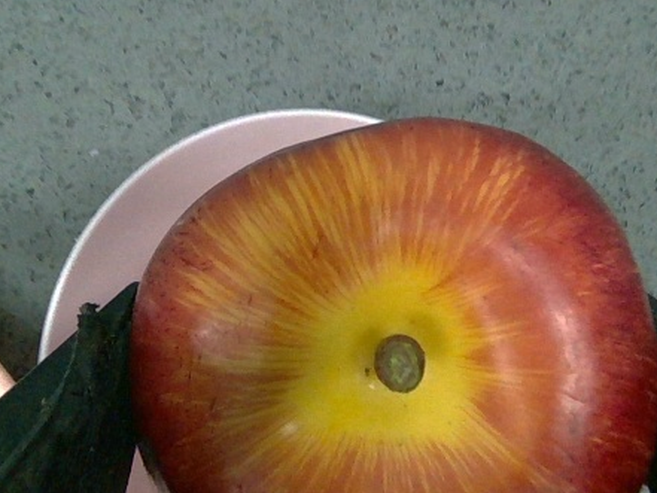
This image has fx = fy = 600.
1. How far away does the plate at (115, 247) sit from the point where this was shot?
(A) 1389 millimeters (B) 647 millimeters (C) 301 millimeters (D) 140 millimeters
D
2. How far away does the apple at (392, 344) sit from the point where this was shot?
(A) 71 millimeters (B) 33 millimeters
A
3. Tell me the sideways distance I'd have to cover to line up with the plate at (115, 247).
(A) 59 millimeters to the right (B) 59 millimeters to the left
B
